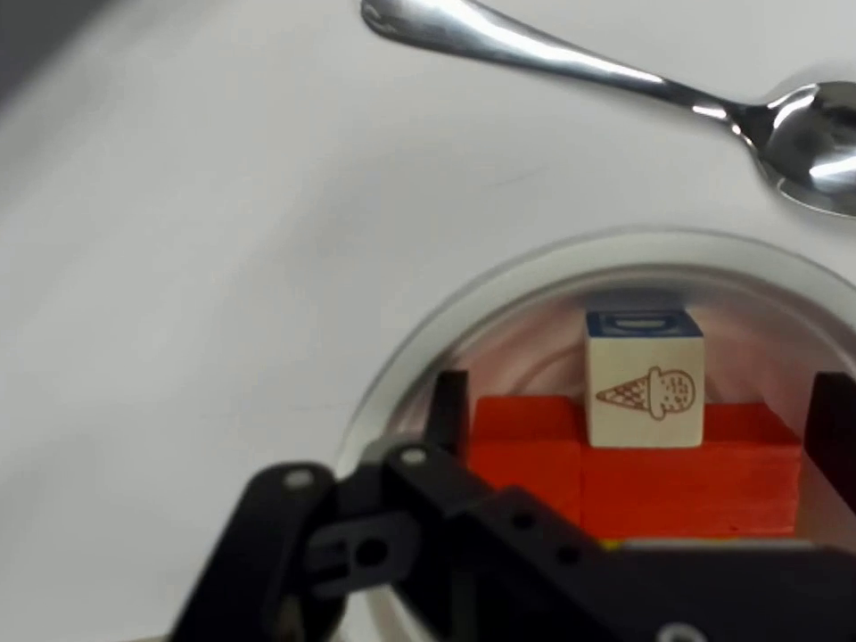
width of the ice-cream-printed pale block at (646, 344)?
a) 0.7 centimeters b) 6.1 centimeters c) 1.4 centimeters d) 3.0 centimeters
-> d
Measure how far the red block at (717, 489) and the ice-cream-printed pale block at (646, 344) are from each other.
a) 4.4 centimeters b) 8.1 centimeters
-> a
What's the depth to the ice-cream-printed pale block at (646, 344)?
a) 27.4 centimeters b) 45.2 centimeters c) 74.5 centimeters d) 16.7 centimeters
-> d
